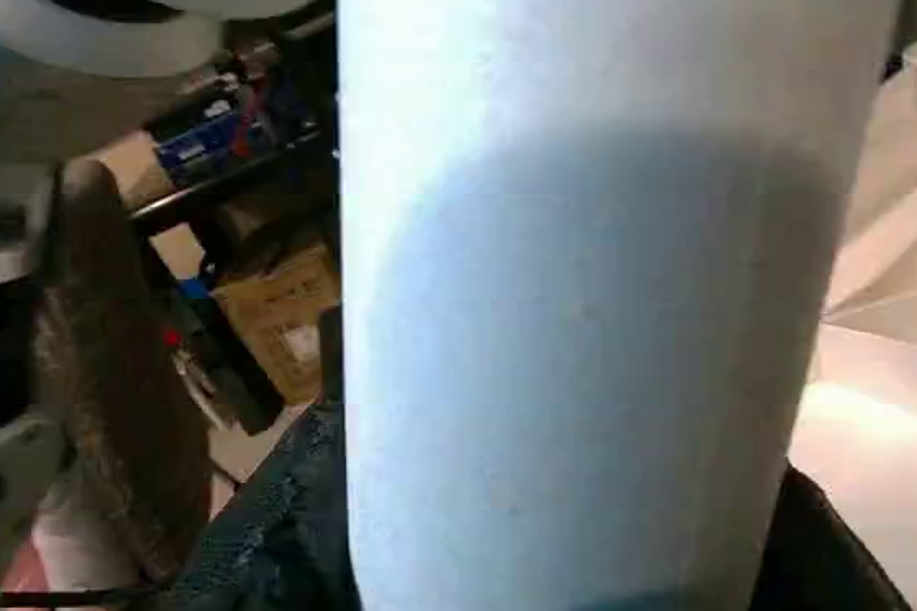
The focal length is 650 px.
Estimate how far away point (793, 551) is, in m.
0.071
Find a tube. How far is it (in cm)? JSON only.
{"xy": [601, 150], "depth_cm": 4.8}
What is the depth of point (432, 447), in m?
0.059
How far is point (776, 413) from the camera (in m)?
0.061
